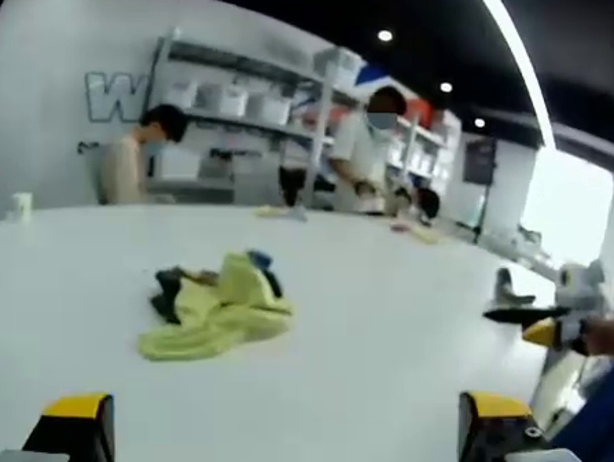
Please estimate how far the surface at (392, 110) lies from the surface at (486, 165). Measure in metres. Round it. 0.8
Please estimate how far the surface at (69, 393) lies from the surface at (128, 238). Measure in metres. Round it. 0.5
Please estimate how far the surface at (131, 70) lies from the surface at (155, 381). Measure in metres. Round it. 2.7
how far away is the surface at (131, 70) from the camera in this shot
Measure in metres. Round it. 2.0
